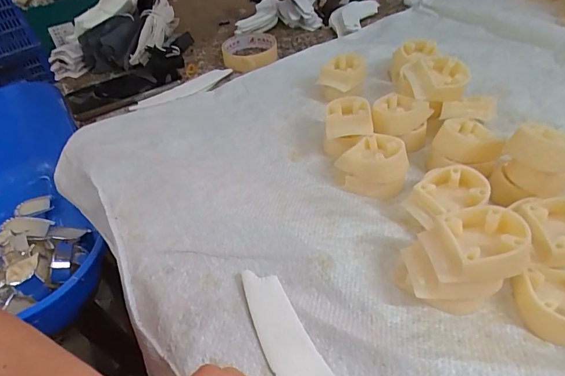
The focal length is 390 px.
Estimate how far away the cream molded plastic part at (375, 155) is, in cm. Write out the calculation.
Edge pixels: (334, 162), (408, 162)
Real span ≈ 7.1 cm
Span in pixels = 408 - 334 = 74 px
Depth = focal length * real span / span in pixels = 390 * 7.1 / 74 = 37.4 cm
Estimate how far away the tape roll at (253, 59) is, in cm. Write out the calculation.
Edge pixels: (221, 52), (277, 52)
Real span ≈ 8.7 cm
Span in pixels = 277 - 221 = 56 px
Depth = focal length * real span / span in pixels = 390 * 8.7 / 56 = 60.6 cm
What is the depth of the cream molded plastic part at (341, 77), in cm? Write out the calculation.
Edge pixels: (318, 76), (365, 76)
Real span ≈ 6.0 cm
Span in pixels = 365 - 318 = 47 px
Depth = focal length * real span / span in pixels = 390 * 6.0 / 47 = 49.8 cm
